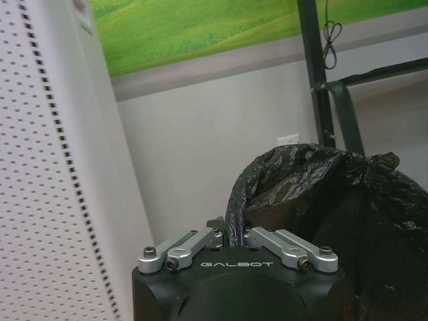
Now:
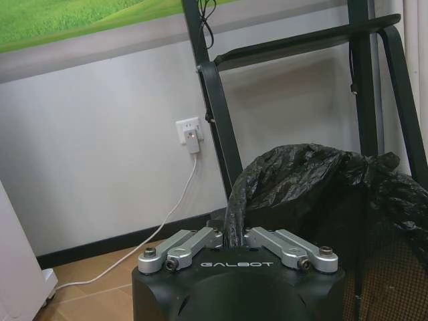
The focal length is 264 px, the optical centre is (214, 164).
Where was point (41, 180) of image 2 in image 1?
[147, 191]
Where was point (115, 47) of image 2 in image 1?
[227, 67]
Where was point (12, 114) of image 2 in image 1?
[129, 128]
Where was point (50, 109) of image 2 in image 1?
[163, 124]
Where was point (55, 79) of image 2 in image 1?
[171, 96]
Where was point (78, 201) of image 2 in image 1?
[178, 212]
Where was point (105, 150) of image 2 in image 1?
[209, 164]
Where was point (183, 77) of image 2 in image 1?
[288, 96]
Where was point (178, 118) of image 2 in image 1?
[280, 135]
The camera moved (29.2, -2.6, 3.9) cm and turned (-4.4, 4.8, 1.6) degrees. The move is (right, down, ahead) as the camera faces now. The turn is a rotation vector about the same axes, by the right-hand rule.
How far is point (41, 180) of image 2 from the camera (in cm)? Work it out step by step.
In image 1: (147, 191)
Lens distortion: small
Corrected for the turn = (147, 191) rotated by (4.4, -4.8, -1.6) degrees = (124, 173)
Disparity in x = 124 - 41 = 83 px
Pixels from centre = 124 - 214 = -90 px
Depth = (focal length * move right - pixels from centre * move ahead) / disparity = (264 * 29.2 - (-90) * 3.9) / 83 = (7708.8 - (-351)) / 83 = 8059.8 / 83 = 97.1 cm
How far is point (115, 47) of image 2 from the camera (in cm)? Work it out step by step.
In image 1: (227, 67)
Lens distortion: small
Corrected for the turn = (227, 67) rotated by (4.4, -4.8, -1.6) degrees = (202, 43)
Disparity in x = 202 - 115 = 87 px
Pixels from centre = 202 - 214 = -12 px
Depth = (focal length * move right - pixels from centre * move ahead) / disparity = (264 * 29.2 - (-12) * 3.9) / 87 = (7708.8 - (-46.8)) / 87 = 7755.6 / 87 = 89.1 cm
